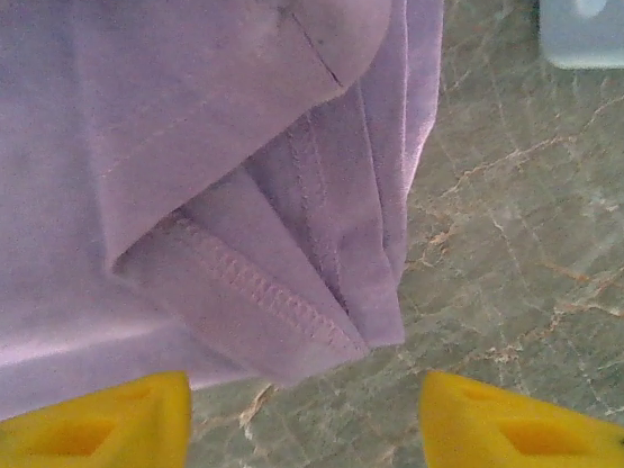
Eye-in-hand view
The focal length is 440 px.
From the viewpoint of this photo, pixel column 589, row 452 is 6.2 centimetres away.
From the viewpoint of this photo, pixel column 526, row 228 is 14.3 centimetres away.
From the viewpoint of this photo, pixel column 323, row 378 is 14.5 centimetres away.
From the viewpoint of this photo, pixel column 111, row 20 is 10.0 centimetres away.
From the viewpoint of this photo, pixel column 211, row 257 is 12.0 centimetres away.
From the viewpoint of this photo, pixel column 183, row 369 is 13.1 centimetres away.
